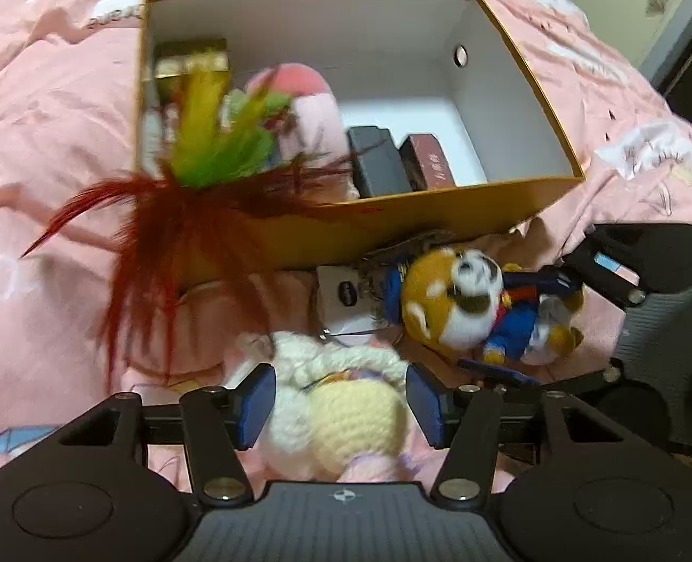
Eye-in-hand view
Q1. Taking depth into account, what's the distance between the spot at pixel x=441, y=239 and the spot at pixel x=415, y=105?
A1. 16.6 cm

Q2. Point to a feather toy.
A2. x=191, y=198

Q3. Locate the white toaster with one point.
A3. I can't answer that: there isn't a white toaster in the photo.

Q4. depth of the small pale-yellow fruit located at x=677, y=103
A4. I don't see any small pale-yellow fruit in this image.

